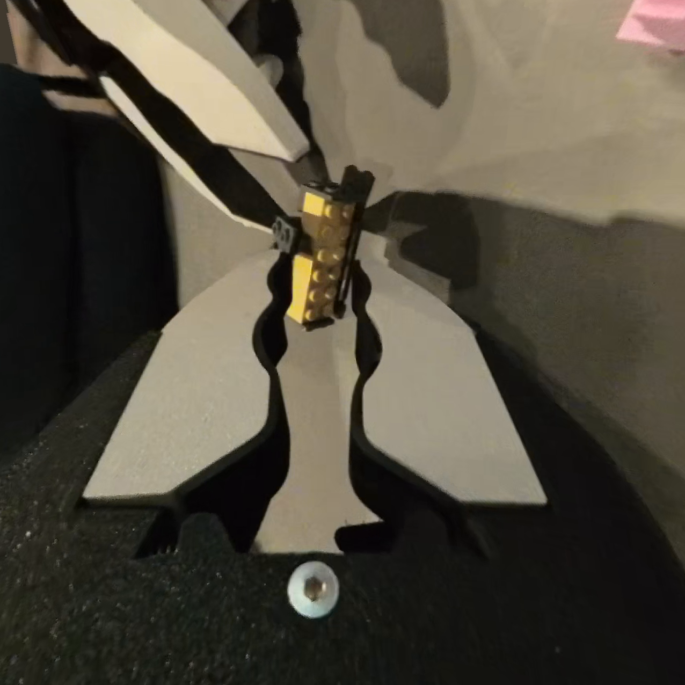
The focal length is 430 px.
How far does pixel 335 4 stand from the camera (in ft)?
0.47

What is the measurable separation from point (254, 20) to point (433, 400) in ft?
0.64

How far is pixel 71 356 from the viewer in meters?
0.29

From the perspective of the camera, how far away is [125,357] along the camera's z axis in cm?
8.6

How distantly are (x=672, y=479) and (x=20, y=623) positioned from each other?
0.12 meters

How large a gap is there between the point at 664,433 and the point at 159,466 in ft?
0.35

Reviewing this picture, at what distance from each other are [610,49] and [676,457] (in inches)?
3.62

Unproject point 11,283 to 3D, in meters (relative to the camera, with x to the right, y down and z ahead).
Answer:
(-0.200, -0.037, 0.245)

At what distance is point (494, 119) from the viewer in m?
0.11

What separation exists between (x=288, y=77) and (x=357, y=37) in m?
0.04

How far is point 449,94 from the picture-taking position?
12.1 centimetres

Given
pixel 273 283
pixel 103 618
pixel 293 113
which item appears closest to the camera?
pixel 103 618

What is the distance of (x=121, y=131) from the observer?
313 mm

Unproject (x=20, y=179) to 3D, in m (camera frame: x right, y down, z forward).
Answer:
(-0.203, -0.103, 0.248)

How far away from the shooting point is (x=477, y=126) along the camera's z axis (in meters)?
0.12

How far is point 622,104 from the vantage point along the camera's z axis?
3.69 inches

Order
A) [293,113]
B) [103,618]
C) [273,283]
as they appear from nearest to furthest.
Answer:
[103,618]
[273,283]
[293,113]

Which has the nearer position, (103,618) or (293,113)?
(103,618)

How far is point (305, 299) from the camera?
14.8 cm

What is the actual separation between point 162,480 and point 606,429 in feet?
0.34

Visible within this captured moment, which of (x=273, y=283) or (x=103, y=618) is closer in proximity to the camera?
(x=103, y=618)

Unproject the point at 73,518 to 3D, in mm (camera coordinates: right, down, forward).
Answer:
(-38, 24, 61)
